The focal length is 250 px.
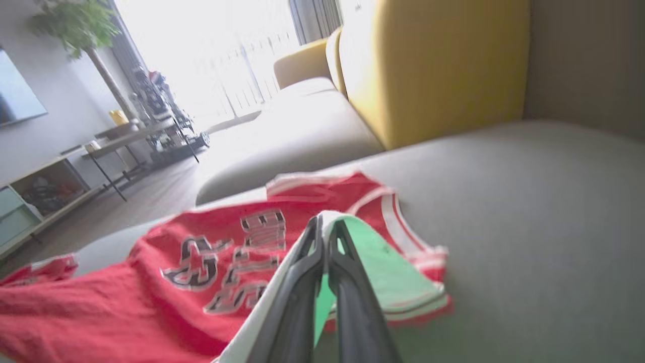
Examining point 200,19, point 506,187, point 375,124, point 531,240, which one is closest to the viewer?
point 531,240

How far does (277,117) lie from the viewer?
1.23 meters

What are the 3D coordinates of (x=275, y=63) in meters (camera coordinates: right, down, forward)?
(-0.487, -1.230, 2.597)

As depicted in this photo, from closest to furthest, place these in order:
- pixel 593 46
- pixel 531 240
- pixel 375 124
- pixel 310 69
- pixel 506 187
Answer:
pixel 531 240, pixel 506 187, pixel 593 46, pixel 375 124, pixel 310 69

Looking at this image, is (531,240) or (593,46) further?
(593,46)

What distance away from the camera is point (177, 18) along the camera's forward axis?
310.6cm

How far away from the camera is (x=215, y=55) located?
3348 millimetres

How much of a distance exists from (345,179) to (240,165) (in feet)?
1.58

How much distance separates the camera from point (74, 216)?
216.5cm

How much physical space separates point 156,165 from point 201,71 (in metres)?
1.49

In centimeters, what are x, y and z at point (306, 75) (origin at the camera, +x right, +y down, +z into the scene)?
(-15.9, -108.9, 256.7)

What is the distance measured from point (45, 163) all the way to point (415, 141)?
272.5 centimetres

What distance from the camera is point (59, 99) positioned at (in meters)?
2.29

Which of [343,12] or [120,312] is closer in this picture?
[120,312]

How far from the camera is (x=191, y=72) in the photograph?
3418 mm

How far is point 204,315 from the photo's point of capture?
0.22 meters

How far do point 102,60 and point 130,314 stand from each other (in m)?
3.52

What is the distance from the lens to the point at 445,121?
0.56 metres

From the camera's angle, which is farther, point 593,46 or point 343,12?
point 343,12

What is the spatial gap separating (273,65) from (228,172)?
222.5cm

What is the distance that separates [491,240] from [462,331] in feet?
0.32

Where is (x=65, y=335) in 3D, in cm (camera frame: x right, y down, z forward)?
(-21.5, 12.9, 19.5)

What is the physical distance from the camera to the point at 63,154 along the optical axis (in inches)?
80.10
